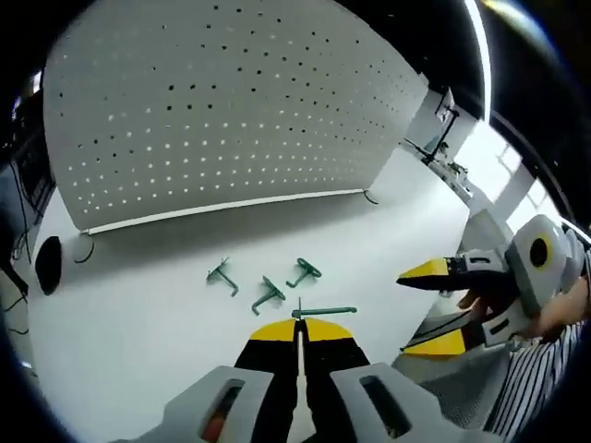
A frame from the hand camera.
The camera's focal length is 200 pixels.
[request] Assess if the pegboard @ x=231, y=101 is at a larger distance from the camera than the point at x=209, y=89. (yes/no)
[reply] Yes
